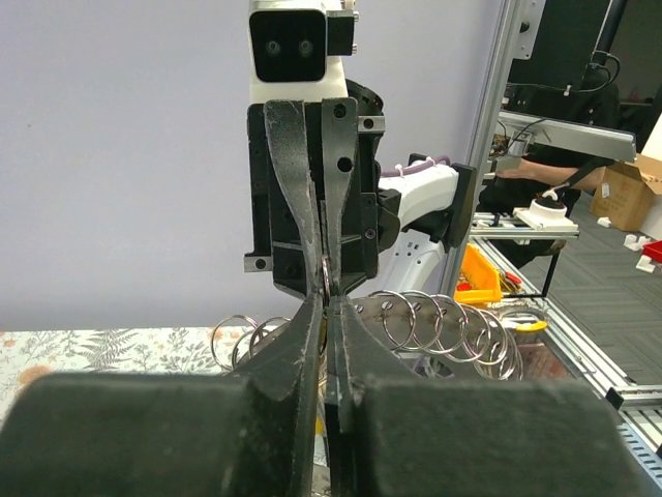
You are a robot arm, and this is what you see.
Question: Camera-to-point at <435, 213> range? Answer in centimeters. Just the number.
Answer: 55.6

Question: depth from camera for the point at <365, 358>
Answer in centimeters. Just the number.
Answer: 8.6

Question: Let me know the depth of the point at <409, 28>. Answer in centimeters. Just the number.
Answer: 65.5

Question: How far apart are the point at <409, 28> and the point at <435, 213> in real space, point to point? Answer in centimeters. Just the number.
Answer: 33.1

